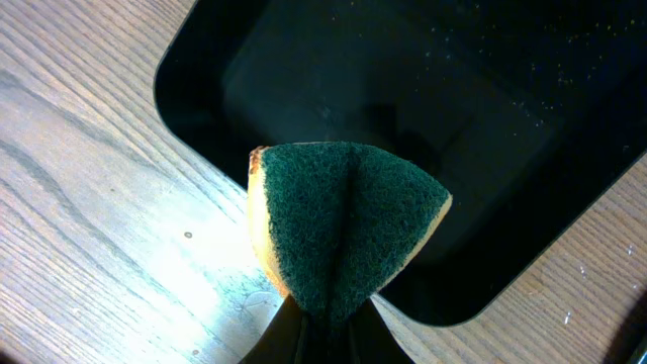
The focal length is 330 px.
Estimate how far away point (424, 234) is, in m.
0.085
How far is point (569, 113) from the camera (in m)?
0.167
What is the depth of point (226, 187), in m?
0.198
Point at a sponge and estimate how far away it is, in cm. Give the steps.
Pixel: (349, 207)
Opposite edges: (271, 280), (378, 148)
Apparent size = √((378 − 271)² + (280 − 148)²) = 170 px
True size ≈ 4.8 cm
Depth = focal length × true size ÷ apparent size = 330 × 4.8 ÷ 170 = 9.3 cm
